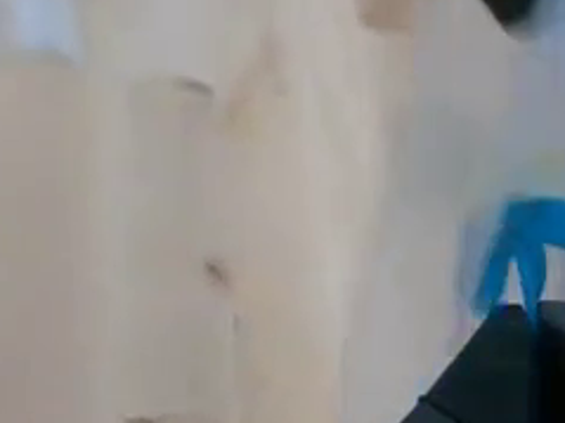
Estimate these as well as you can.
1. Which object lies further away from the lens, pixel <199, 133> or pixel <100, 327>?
That would be pixel <199, 133>.
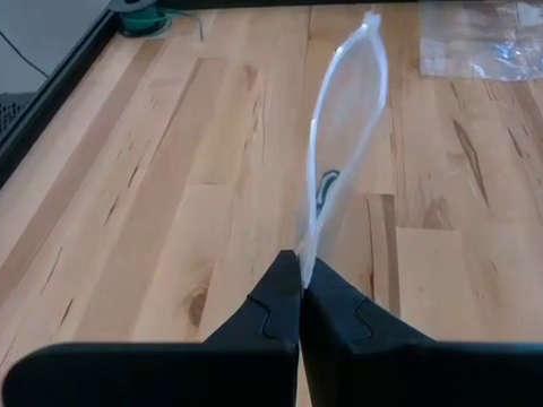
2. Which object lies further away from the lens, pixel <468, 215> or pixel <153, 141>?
That would be pixel <153, 141>.
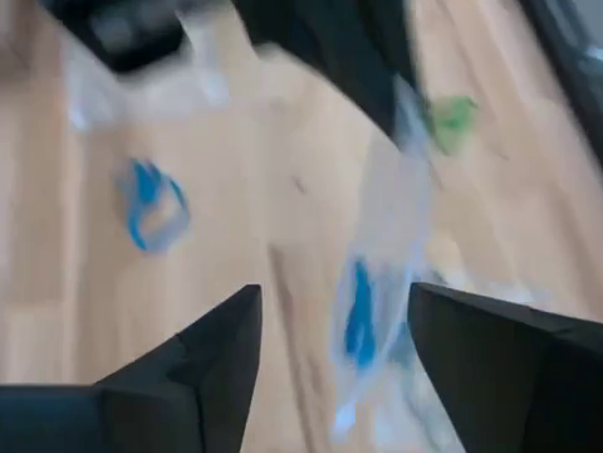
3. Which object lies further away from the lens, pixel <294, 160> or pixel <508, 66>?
That would be pixel <508, 66>.
